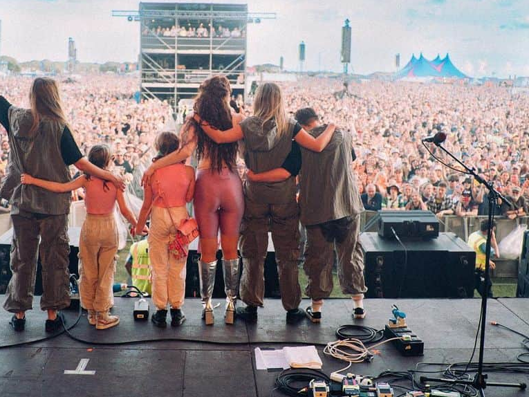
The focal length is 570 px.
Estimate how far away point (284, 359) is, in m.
2.633
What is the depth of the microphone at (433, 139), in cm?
248.4
